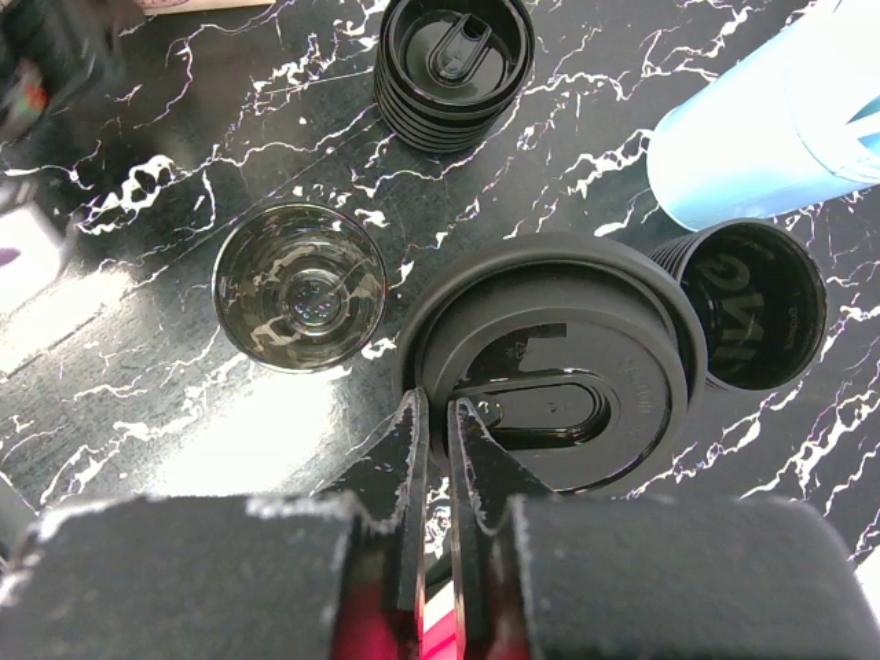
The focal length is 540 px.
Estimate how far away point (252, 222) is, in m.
0.271
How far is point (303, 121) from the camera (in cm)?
37.0
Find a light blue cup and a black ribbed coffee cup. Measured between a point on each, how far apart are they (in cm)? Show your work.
Light blue cup: pixel (780, 136), depth ~ 29.4 cm
Black ribbed coffee cup: pixel (752, 285), depth ~ 31.3 cm
Gap across the image ~ 8.0 cm
Depth gap = 31.3 - 29.4 = 1.9 cm
Total distance = sqrt(gap across the image**2 + depth gap**2) = sqrt(8.0**2 + 1.9**2) = 8.2 cm
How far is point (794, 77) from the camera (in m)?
0.276
